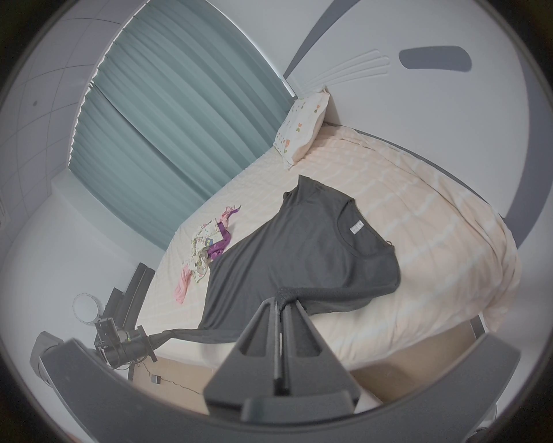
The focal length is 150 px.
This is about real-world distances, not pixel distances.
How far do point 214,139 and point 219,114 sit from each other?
0.283 m

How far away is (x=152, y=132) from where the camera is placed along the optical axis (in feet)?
4.227

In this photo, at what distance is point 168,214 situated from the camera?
1.977 m

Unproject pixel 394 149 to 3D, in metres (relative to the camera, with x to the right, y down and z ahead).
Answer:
(0.370, -0.224, 0.358)

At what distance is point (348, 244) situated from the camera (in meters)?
0.310

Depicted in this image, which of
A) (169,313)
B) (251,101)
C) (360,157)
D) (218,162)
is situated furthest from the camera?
(218,162)

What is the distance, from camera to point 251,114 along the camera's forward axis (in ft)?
4.506

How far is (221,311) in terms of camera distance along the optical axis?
0.414 metres

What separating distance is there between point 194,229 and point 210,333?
3.277 ft

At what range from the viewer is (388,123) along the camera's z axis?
317 mm

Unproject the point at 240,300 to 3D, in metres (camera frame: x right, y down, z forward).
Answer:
(-0.102, 0.228, 0.401)

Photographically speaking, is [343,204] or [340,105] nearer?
[343,204]

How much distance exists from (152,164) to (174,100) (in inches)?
32.63

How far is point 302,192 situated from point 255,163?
0.894 meters

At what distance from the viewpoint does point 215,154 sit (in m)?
1.595

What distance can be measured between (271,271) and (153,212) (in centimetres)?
245.0

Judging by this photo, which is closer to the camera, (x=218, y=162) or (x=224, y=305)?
(x=224, y=305)

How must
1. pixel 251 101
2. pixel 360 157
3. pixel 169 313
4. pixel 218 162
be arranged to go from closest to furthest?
pixel 360 157 → pixel 169 313 → pixel 251 101 → pixel 218 162

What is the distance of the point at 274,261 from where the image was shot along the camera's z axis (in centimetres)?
42.4

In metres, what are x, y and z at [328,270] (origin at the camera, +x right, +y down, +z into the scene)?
(0.115, 0.105, 0.304)

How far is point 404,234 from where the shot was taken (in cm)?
23.9

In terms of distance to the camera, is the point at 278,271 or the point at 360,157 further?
the point at 360,157

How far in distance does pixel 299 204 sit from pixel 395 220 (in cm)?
30.4
